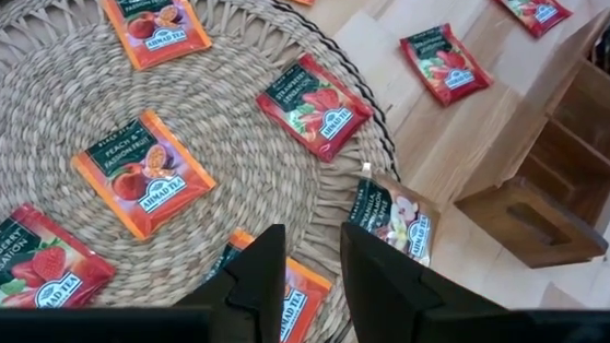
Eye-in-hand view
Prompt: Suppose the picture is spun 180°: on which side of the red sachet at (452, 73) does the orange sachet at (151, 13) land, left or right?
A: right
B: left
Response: A

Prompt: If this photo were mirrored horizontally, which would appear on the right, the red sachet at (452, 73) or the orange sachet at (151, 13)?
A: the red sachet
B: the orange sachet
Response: B

